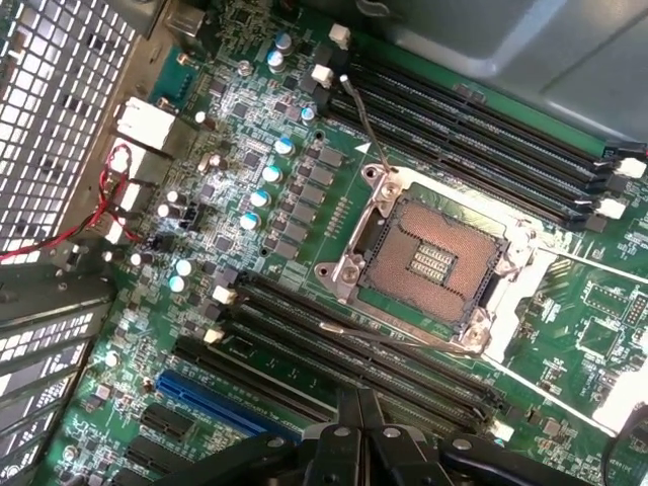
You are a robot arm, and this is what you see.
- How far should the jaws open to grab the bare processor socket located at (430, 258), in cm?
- That'd be about 8.7 cm.
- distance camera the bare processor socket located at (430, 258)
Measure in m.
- About 0.203 m from the camera.
